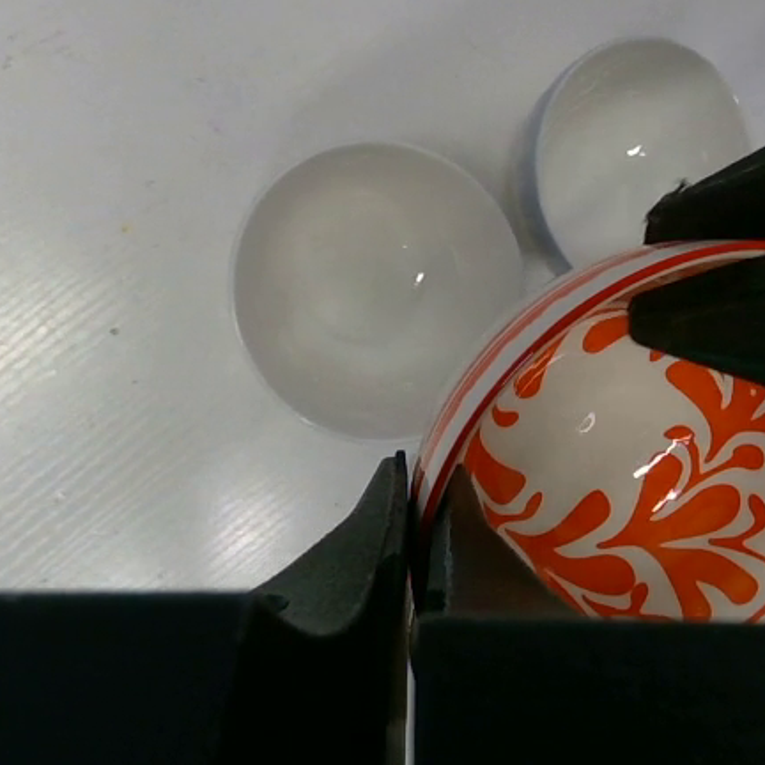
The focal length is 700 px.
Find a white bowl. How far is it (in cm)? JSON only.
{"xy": [378, 264], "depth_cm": 32.6}
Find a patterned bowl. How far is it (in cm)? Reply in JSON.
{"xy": [664, 487], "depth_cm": 19.0}
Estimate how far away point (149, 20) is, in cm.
28.4
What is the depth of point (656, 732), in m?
0.030
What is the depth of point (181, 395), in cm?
30.5
